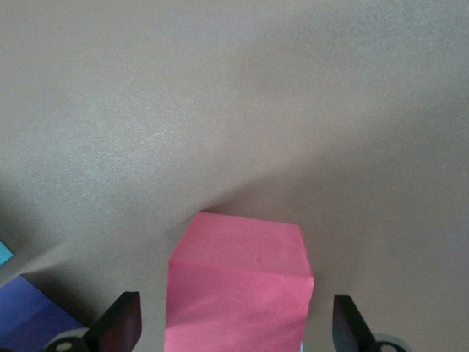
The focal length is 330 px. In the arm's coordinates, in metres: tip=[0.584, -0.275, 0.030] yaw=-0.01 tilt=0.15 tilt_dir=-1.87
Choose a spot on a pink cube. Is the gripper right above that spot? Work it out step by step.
Pink cube: pixel (239, 306)
Spot straight below the gripper: (237, 312)
Gap right in the picture ≈ 0.005 m
Gap up in the picture ≈ 0.020 m
Picture right, in the arm's axes = (cos(yaw), sin(yaw)) = (cos(-0.01), sin(-0.01)) = (1.000, -0.010)
Picture up, in the arm's axes = (-sin(yaw), cos(yaw)) = (0.010, 1.000)
Move = gap right × picture right + gap up × picture up = 0.005 × (1.000, -0.010) + 0.020 × (0.010, 1.000) = (0.005, 0.020) m
Goal = tip + move = (0.584, -0.275) + (0.005, 0.020) = (0.589, -0.255) m
Length of the move = √(0.005² + 0.020²) = 0.021 m
Lined up (within 0.02 m)? 0.021 ≥ 0.02, so no
